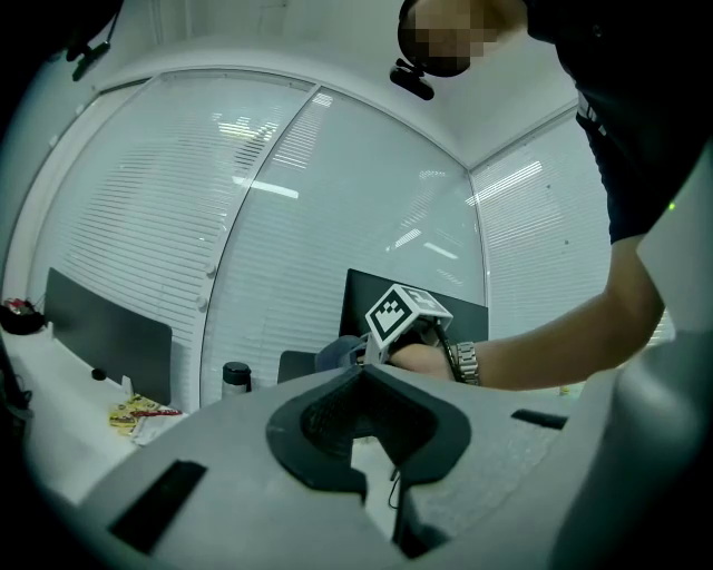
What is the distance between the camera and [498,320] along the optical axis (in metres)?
0.810

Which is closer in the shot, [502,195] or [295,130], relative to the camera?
[295,130]

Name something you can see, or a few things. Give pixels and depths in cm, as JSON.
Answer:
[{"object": "cloth", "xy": [339, 353], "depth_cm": 28.2}, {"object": "monitor", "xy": [474, 318], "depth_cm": 54.2}]

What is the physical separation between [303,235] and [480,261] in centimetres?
106.6

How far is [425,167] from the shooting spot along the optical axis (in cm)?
85.9

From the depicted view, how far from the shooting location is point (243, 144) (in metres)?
0.461

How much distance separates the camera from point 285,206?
50.9 cm

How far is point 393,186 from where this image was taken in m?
0.718

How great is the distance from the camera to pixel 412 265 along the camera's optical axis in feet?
2.257

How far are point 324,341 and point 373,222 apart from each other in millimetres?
475

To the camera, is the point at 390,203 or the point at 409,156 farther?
the point at 409,156

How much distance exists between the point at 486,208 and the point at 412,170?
0.660 m

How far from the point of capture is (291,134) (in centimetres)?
54.8

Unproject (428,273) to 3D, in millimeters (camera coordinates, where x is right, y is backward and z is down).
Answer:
(320, -720, -43)

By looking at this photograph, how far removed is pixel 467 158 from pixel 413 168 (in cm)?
87.3

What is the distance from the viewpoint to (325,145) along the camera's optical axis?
1.992 ft

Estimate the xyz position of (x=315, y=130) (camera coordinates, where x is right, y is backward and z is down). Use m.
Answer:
(-0.187, -0.598, -0.694)

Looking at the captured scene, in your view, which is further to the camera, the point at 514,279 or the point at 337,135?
the point at 514,279
